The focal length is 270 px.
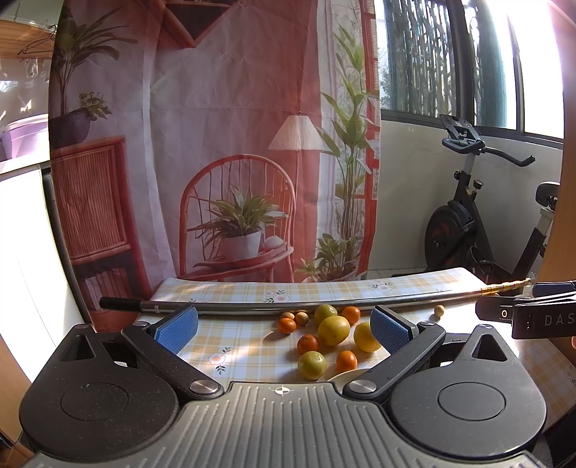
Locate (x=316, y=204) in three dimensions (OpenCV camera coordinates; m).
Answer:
(0.126, -0.146, 1.007)

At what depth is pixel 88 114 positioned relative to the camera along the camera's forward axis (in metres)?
0.469

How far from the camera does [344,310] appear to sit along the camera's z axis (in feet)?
1.751

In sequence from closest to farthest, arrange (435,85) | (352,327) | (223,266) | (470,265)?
(352,327)
(223,266)
(470,265)
(435,85)

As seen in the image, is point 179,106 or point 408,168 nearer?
point 179,106

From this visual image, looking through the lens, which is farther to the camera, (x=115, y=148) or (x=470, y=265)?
(x=470, y=265)

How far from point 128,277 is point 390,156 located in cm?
149.2

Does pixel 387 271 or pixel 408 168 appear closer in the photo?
pixel 408 168

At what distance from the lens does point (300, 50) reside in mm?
745

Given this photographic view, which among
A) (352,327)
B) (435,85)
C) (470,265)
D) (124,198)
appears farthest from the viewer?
(435,85)

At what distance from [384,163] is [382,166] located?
22 millimetres

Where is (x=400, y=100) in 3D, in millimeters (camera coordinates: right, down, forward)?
(779, -940, 1477)

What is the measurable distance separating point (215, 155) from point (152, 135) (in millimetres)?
190

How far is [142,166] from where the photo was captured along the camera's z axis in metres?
0.605

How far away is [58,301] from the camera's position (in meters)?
0.740

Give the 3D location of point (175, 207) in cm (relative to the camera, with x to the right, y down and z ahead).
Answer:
(-29.7, -10.0, 69.9)

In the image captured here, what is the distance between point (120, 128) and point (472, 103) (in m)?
2.034

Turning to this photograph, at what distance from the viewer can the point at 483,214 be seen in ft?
3.944

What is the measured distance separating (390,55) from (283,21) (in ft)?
3.755

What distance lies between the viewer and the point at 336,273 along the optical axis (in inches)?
46.62

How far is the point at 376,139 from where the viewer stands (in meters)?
1.095

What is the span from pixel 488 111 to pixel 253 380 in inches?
79.43

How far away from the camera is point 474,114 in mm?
1367
